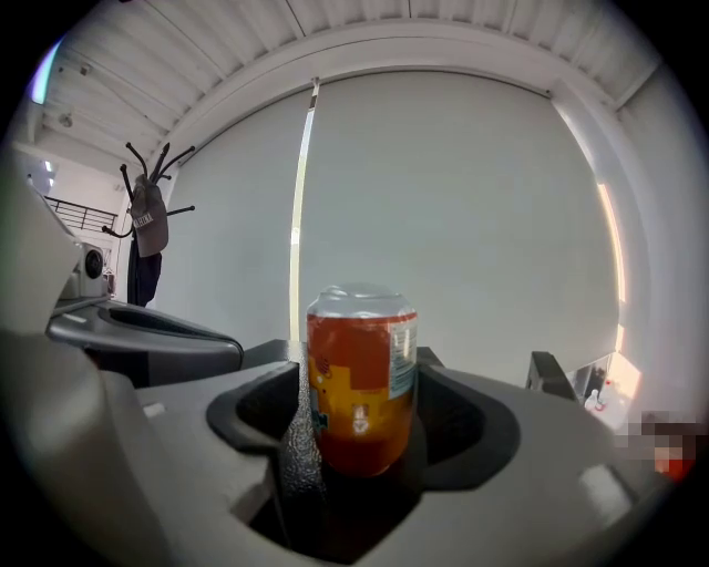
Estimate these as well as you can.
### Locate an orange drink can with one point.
(362, 378)

